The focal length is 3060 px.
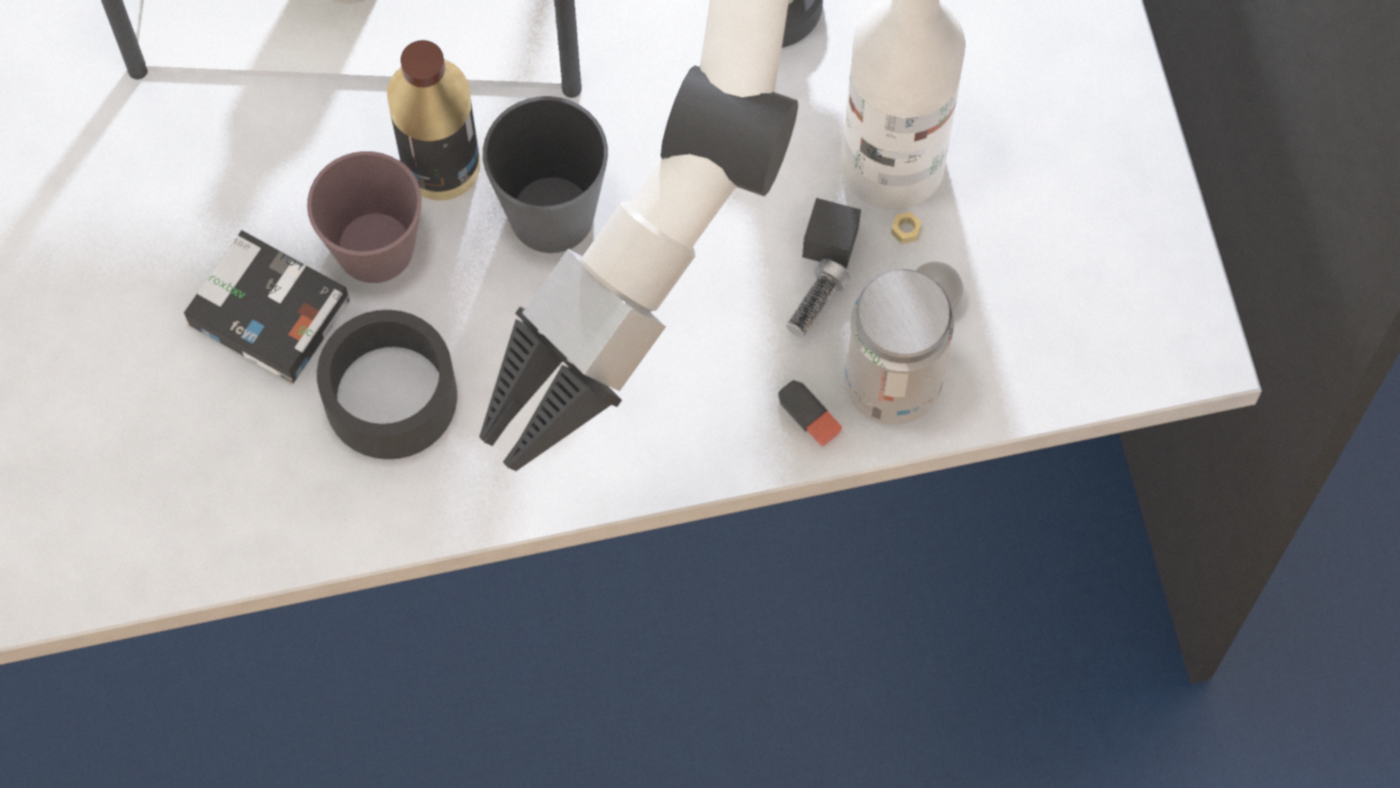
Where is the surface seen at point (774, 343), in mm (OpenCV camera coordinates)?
(53, -36, 2179)

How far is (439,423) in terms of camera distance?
2.13 meters

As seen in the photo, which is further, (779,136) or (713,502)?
(713,502)

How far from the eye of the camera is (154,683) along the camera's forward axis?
2.90 meters

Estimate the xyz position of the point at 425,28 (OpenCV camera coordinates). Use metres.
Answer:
(-0.203, -0.270, 2.259)

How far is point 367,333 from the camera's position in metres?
2.15

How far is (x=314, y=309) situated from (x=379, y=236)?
81 millimetres

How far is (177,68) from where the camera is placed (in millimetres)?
2250

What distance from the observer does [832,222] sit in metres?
2.18

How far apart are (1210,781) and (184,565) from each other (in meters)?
1.15

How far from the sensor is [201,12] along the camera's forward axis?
2.26 m

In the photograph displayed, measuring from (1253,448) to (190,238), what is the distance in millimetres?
881

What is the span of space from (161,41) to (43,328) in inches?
9.30

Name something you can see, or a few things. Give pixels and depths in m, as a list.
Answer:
- cup (366, 214): 2.210 m
- cube (831, 232): 2.174 m

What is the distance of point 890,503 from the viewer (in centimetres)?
296.6

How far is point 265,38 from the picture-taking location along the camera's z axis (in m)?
2.26

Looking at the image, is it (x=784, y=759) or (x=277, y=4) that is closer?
(x=277, y=4)

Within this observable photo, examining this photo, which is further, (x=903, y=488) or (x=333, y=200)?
(x=903, y=488)
